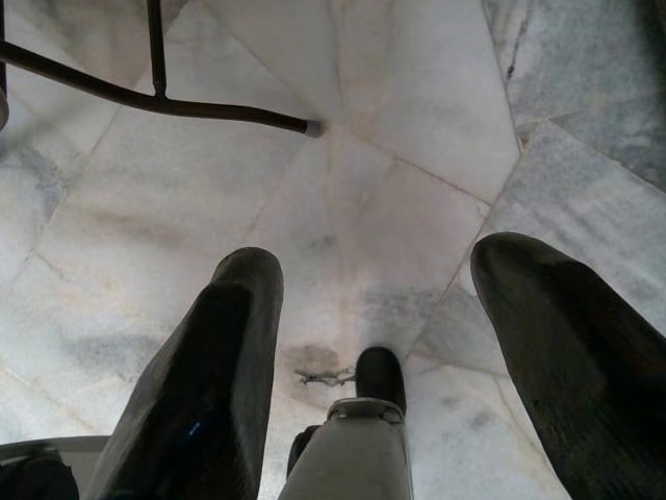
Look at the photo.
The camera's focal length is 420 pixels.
What depth does the camera see the black table leg at (157, 99) at? In centimetres, please. Roughly is fine.

56

What depth does the camera see the pale floor tiles at (395, 156) at? In centimetres, please. Roughly is fine.

66

What depth does the camera see the spot at pixel (242, 175) at? In centimetres, please. Roughly is fine.

69

What depth does the camera see the spot at pixel (66, 410) at? In centimetres, please. Roughly is fine.

69

What depth does the camera see the spot at pixel (598, 280) at? In centimetres, please. Roughly is fine.

7

What depth does the camera see the spot at pixel (492, 138) at? In centimetres, please. Roughly is fine.

65

